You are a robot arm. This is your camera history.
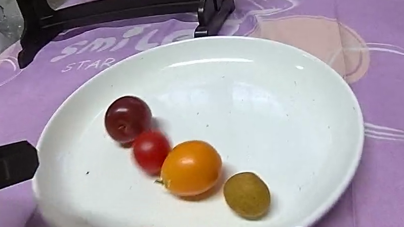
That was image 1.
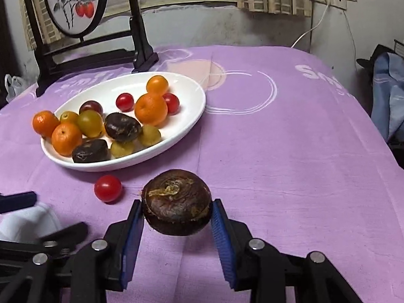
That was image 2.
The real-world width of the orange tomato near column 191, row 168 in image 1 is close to 38 mm.
